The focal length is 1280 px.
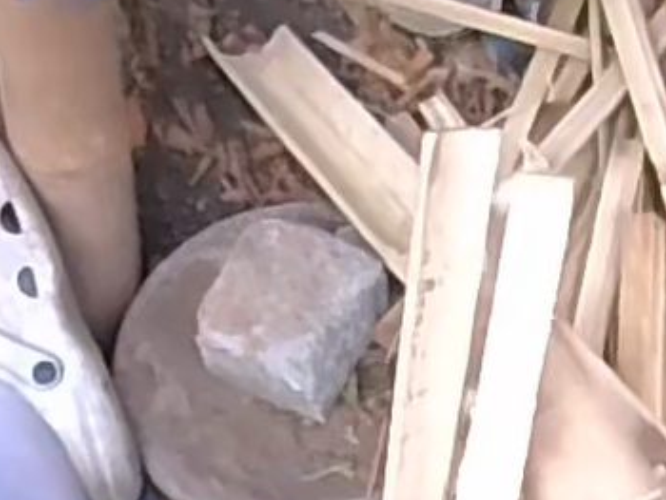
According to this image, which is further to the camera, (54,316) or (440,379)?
(54,316)

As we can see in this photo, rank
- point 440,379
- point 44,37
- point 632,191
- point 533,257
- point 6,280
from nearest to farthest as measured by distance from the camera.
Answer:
point 533,257 → point 440,379 → point 44,37 → point 6,280 → point 632,191

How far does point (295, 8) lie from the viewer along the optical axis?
1134 millimetres

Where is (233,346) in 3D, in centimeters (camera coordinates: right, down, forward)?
(-6.3, 6.1, 81.8)

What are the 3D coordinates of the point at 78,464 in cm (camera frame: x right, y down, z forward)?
(-15.3, 12.9, 79.3)

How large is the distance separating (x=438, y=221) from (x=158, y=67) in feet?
2.132

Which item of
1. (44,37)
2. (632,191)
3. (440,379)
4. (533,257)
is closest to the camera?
(533,257)

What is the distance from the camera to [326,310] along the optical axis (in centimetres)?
82.7

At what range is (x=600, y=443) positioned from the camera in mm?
519

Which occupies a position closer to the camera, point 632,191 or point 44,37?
point 44,37

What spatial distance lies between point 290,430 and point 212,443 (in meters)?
0.055

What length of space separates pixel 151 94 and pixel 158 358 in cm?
28.1

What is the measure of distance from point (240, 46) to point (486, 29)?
0.691 ft

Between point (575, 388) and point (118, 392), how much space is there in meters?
0.406

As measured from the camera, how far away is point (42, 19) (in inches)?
27.48

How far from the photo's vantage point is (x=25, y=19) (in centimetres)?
69.4

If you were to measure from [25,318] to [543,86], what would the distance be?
0.430 metres

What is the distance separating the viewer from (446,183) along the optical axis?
0.470 meters

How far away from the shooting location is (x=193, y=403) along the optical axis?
2.828 ft

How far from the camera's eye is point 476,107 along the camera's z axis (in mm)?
1068

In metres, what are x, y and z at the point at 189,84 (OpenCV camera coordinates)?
(-0.119, -0.138, 1.075)

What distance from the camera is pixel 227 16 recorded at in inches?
44.00

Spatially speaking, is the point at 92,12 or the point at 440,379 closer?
the point at 440,379
